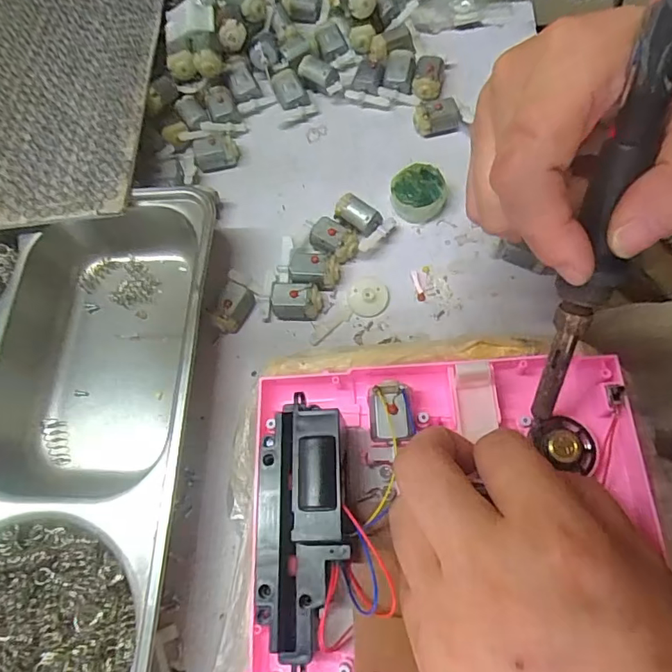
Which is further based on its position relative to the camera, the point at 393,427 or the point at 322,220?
the point at 322,220

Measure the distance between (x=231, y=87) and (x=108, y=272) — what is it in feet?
0.511

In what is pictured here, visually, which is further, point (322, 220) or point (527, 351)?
point (322, 220)

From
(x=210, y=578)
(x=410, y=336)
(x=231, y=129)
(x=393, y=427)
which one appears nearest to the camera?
(x=393, y=427)

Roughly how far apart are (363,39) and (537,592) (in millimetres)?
361

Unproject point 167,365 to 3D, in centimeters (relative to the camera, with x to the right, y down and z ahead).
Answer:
(-9.5, 1.7, 28.2)

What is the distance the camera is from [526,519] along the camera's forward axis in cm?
15.2

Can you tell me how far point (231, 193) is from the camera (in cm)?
33.1

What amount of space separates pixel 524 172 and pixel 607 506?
0.404ft

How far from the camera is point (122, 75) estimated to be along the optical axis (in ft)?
1.047

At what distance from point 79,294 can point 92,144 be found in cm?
8.8

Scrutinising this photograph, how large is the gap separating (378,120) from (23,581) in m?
0.331

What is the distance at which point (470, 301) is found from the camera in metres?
0.290

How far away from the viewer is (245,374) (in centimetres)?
28.5

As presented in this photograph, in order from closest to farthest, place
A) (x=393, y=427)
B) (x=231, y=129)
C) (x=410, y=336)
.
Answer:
(x=393, y=427)
(x=410, y=336)
(x=231, y=129)

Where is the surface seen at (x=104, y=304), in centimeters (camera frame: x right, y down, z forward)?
(-13.9, -1.9, 30.0)

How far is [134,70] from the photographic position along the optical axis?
0.322 meters

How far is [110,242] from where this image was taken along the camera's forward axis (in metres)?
0.308

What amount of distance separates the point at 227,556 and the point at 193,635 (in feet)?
0.121

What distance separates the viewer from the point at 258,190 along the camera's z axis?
332 mm

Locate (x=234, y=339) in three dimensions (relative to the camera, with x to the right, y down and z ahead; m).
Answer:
(-0.059, 0.002, 0.292)

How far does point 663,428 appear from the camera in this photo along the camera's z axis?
328mm

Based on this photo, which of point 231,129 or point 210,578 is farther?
point 231,129
